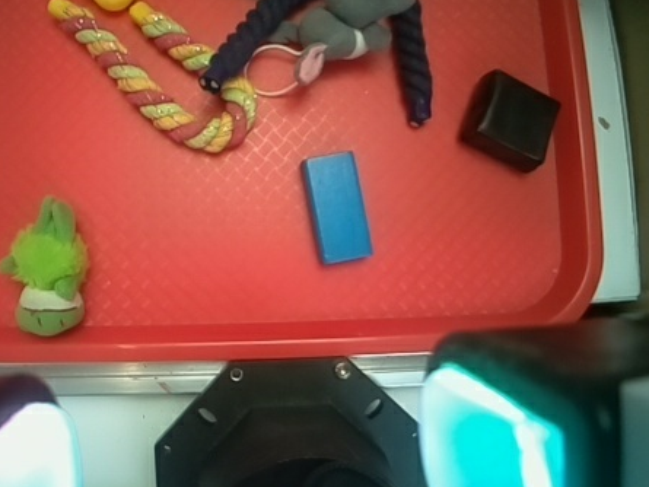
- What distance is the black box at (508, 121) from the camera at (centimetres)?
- 29.5 cm.
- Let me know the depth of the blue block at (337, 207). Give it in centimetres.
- 28.4 cm.
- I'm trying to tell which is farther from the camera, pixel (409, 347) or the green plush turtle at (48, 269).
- Pixel (409, 347).
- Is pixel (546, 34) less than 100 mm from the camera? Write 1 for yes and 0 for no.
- 0
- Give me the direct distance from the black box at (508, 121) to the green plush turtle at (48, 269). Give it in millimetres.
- 278 mm.
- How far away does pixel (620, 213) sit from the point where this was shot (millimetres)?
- 338 mm.
